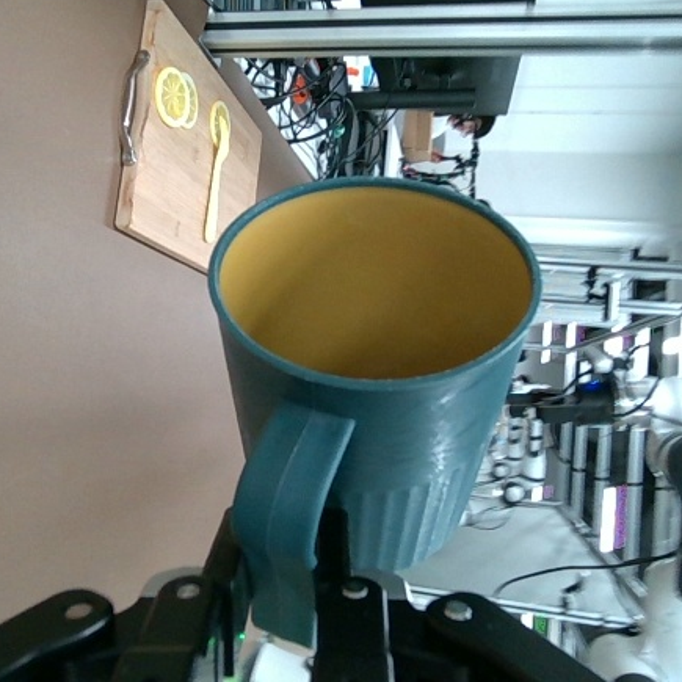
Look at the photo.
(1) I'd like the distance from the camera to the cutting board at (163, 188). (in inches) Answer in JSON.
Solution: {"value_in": 25}
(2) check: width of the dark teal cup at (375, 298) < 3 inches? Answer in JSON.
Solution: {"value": true}
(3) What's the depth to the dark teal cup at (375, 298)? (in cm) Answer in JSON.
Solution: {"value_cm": 19}
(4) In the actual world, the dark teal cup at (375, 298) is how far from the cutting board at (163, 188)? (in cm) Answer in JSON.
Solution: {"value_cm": 50}
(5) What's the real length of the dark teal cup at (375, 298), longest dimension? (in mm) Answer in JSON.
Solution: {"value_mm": 107}
